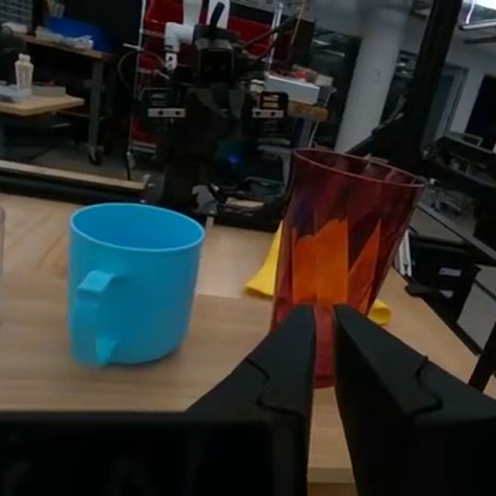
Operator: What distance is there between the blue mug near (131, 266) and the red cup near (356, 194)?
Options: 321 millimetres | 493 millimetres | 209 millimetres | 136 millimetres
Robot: 136 millimetres
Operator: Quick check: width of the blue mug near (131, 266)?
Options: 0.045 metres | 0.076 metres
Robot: 0.076 metres
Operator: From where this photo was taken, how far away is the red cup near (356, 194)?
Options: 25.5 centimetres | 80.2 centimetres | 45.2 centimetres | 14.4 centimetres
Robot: 25.5 centimetres
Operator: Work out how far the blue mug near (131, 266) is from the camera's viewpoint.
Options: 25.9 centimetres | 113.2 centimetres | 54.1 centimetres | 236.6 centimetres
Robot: 25.9 centimetres
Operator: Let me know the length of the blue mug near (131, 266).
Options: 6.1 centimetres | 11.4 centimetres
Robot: 11.4 centimetres
